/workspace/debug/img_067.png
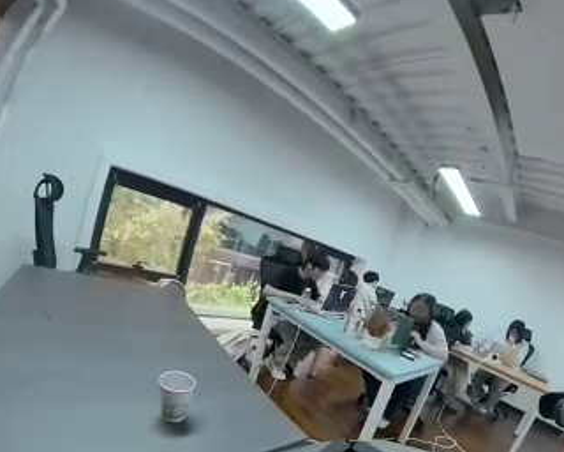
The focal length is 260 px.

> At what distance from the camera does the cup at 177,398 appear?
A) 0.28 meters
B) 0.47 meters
B
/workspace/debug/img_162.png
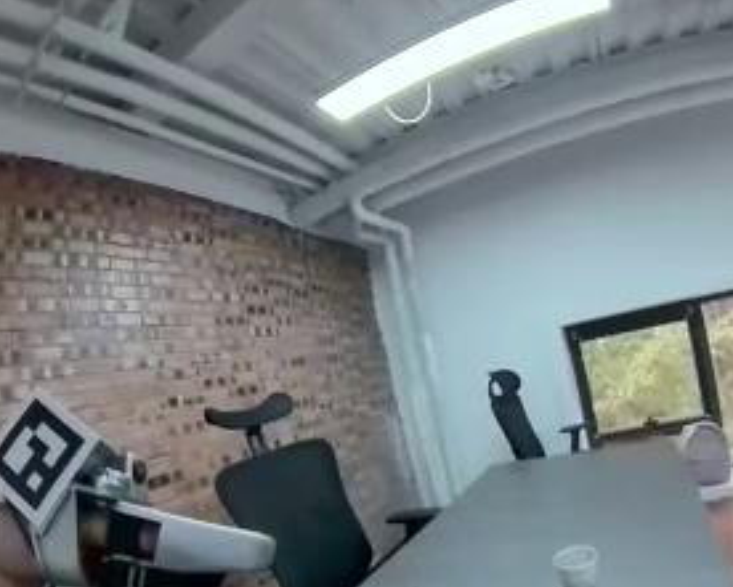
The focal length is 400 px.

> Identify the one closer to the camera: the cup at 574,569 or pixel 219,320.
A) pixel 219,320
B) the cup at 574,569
B
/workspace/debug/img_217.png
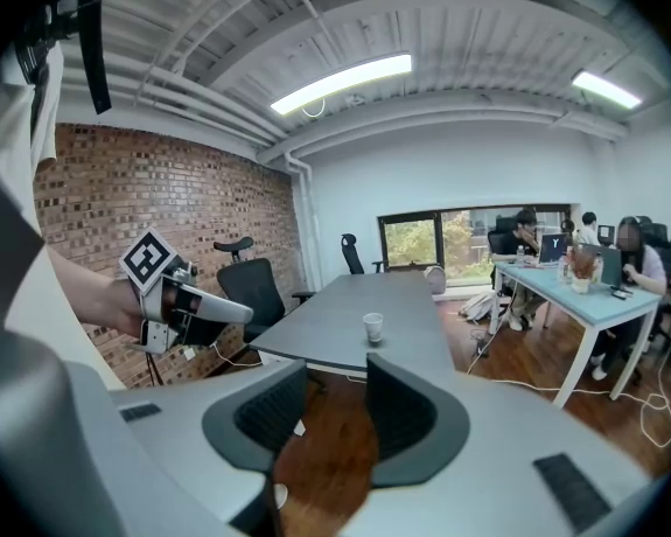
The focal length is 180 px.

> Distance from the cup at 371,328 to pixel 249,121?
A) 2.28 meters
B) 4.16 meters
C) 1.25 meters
A
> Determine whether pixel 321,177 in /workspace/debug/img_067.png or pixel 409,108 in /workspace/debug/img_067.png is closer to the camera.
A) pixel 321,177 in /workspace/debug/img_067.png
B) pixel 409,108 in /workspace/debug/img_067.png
B
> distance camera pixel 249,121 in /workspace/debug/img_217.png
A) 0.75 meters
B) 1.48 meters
B
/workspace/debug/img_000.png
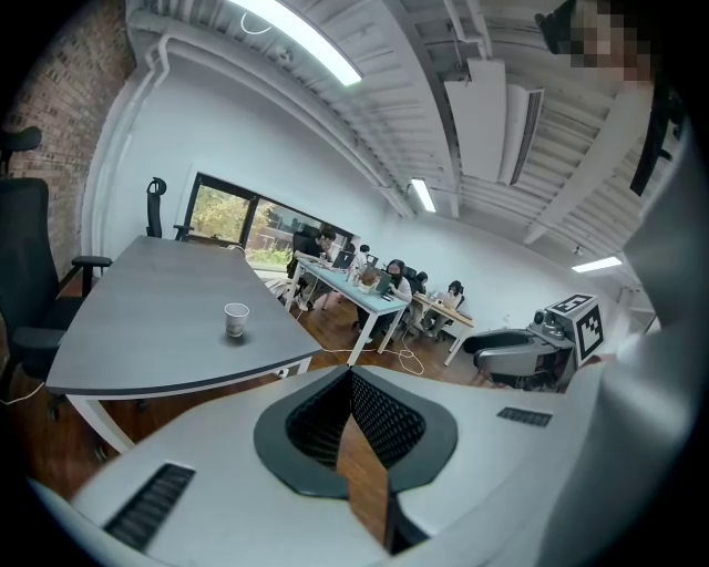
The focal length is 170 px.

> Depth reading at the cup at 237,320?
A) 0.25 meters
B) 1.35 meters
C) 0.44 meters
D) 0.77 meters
C
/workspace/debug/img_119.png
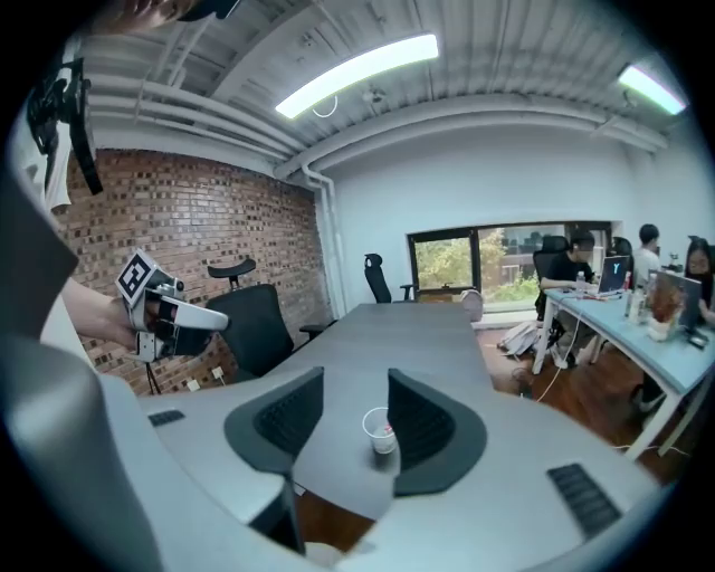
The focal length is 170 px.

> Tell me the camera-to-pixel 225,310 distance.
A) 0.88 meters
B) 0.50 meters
A
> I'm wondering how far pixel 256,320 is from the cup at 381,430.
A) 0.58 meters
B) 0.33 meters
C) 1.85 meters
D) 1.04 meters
D
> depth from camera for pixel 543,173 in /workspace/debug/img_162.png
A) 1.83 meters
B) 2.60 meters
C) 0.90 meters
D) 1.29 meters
B
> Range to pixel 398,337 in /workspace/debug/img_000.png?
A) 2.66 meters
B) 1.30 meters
A
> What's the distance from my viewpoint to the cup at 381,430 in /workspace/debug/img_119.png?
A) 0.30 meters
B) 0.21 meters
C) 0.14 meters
A
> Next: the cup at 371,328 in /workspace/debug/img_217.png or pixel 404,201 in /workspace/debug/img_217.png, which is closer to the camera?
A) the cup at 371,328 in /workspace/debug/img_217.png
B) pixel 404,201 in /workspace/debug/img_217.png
A
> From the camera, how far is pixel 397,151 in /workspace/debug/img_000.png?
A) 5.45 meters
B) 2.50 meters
B
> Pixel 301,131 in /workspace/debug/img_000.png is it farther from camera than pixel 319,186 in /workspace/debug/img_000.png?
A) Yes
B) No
B
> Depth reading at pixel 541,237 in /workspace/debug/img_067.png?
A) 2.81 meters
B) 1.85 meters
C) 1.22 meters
A
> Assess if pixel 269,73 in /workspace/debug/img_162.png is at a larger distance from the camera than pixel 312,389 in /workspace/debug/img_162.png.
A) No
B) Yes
A
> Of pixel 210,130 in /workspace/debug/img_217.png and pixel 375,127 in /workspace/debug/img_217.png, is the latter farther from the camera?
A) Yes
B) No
A
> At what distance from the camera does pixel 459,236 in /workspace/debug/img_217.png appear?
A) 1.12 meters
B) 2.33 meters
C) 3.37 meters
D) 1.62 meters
B
